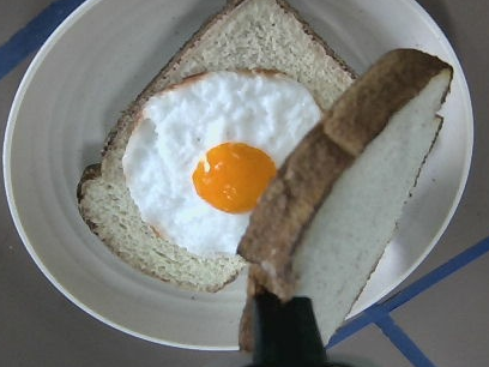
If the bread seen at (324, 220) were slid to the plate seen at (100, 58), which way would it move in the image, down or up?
up
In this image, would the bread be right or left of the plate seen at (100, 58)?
right
